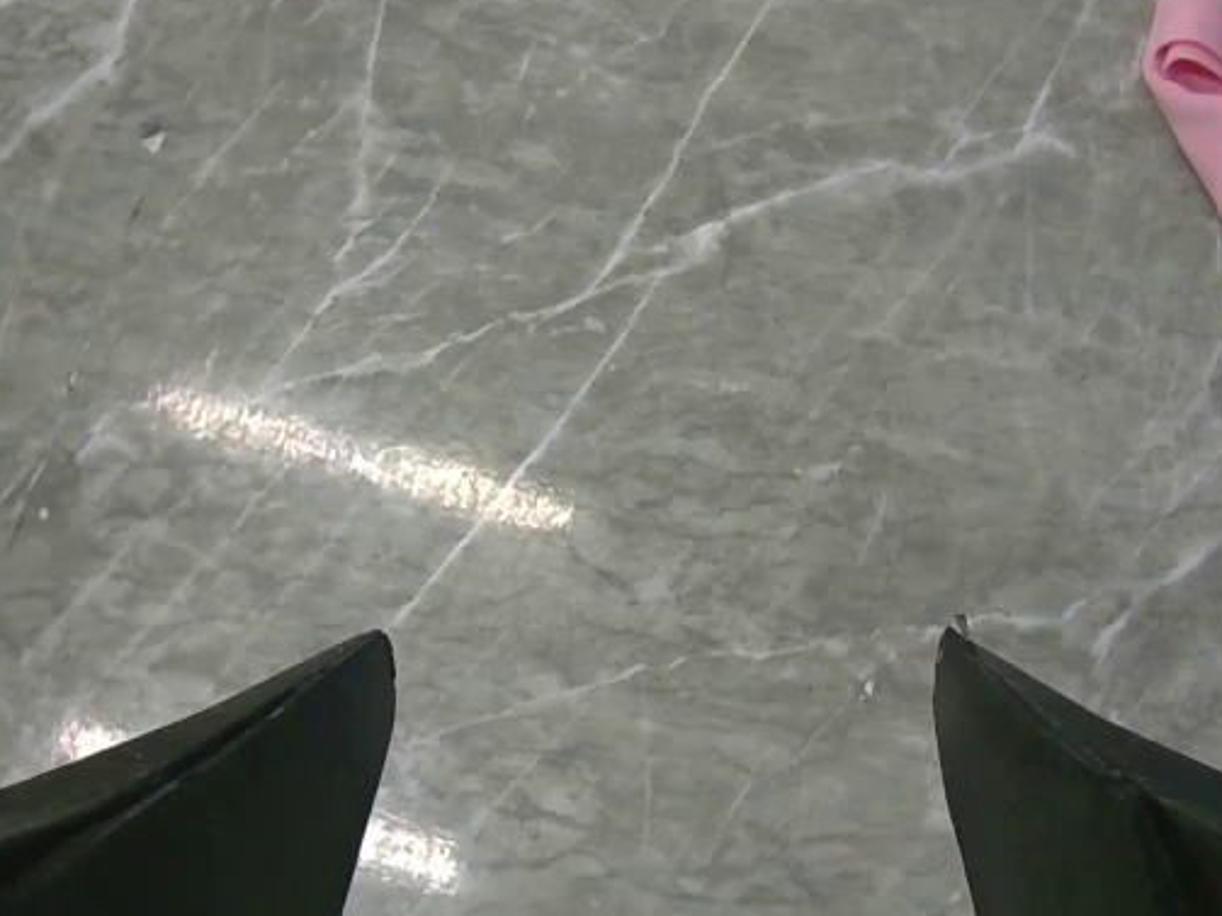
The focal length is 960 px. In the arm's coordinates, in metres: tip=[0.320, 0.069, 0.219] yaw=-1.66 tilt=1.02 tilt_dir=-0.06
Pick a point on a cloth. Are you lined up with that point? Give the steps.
Cloth: at (1198, 54)
Spot straight below the gripper: (712, 672)
Gap right in the picture ~ 0.182 m
Gap up in the picture ~ 0.228 m
Picture right, in the arm's axes = (cos(yaw), sin(yaw)) = (cos(-1.66), sin(-1.66)) = (-0.089, -0.996)
Picture up, in the arm's axes = (-sin(yaw), cos(yaw)) = (0.996, -0.089)
Move = gap right * picture right + gap up * picture up = 0.182 * (-0.089, -0.996) + 0.228 * (0.996, -0.089) = (0.211, -0.202) m
Goal = tip + move = (0.320, 0.069) + (0.211, -0.202) = (0.531, -0.133) m
Length of the move = sqrt(0.211**2 + (-0.202)**2) = 0.292 m
Lined up (within 0.02 m)? 0.292 >= 0.02, so no
